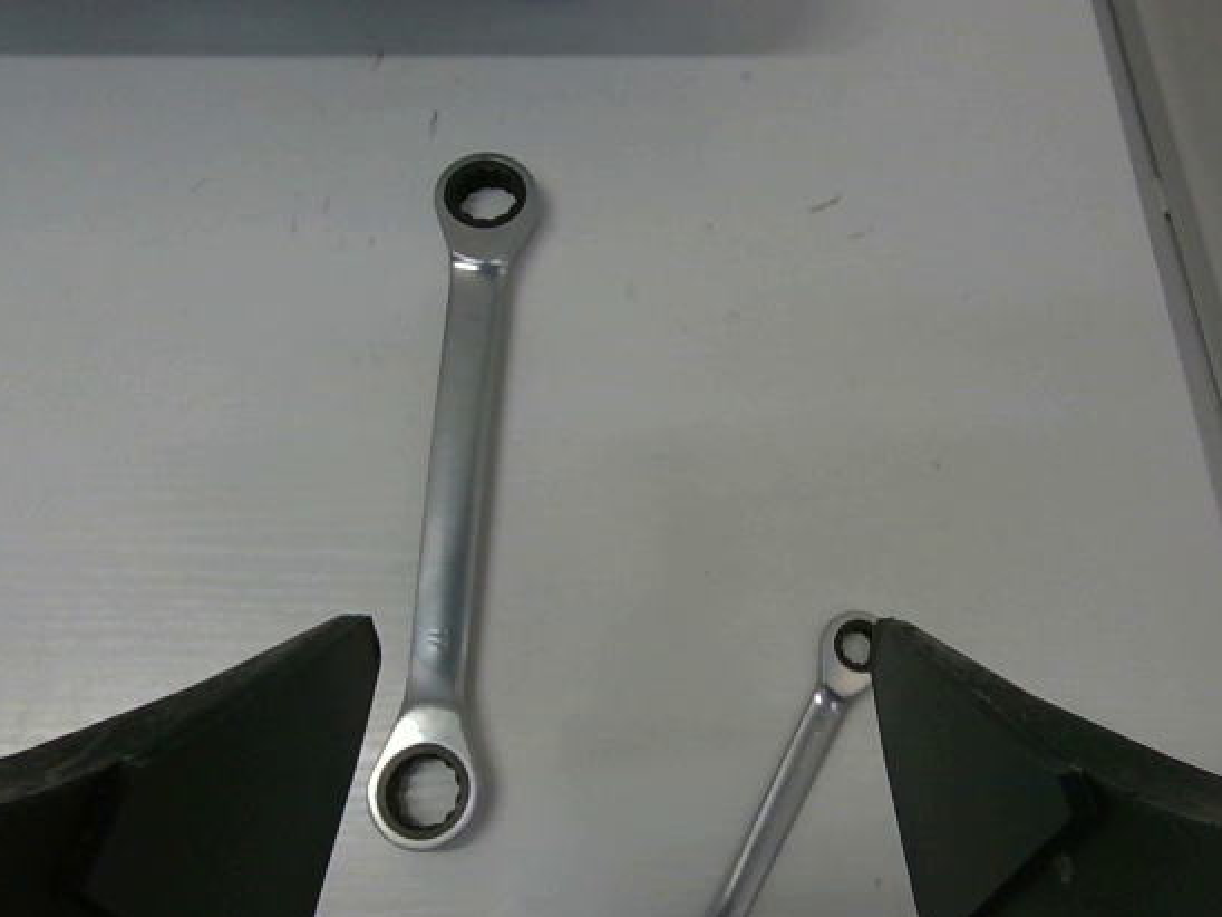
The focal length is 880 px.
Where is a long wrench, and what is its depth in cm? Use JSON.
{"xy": [427, 730], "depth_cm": 25.4}
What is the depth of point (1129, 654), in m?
0.28
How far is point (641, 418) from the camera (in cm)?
29.2
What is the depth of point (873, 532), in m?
0.28
